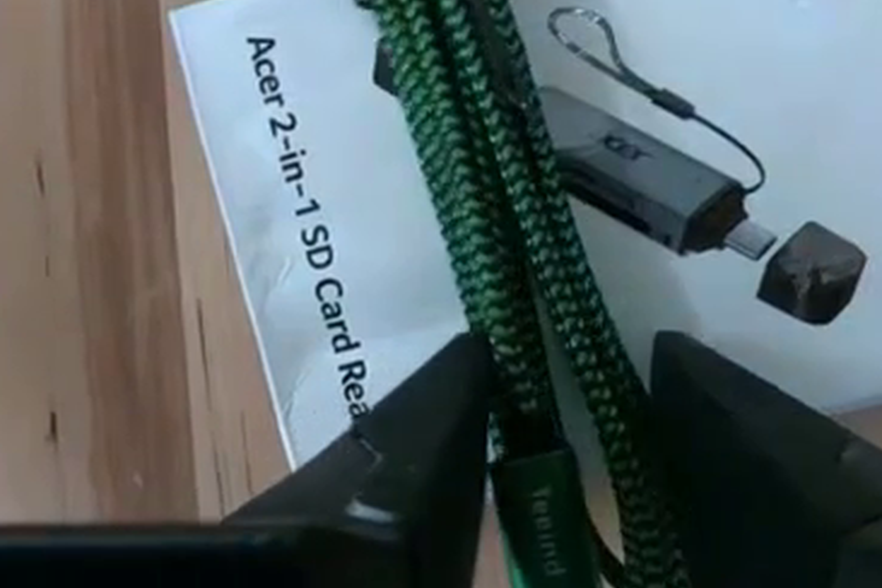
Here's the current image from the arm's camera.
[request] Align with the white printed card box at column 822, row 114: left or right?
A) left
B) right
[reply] B) right
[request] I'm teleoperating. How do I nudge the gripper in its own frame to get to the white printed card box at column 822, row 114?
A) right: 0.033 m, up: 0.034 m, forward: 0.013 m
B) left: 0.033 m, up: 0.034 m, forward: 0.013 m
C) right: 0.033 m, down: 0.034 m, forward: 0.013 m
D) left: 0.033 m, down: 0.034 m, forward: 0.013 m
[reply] A) right: 0.033 m, up: 0.034 m, forward: 0.013 m
